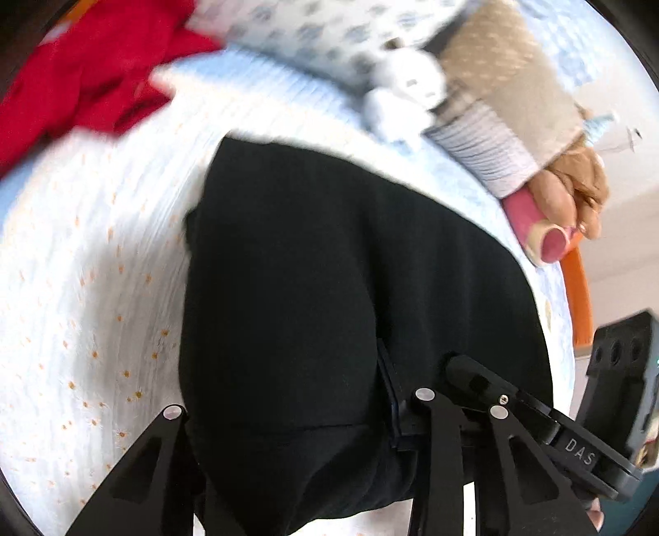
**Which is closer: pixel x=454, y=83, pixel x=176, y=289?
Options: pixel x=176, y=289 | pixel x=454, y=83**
pixel x=176, y=289

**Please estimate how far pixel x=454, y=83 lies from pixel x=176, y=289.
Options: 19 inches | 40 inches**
19 inches

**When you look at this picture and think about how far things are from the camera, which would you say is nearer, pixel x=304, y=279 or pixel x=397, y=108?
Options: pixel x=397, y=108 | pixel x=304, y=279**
pixel x=304, y=279

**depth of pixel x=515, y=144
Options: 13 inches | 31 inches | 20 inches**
13 inches

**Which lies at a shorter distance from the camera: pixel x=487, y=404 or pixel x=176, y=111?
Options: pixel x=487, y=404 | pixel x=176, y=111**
pixel x=487, y=404

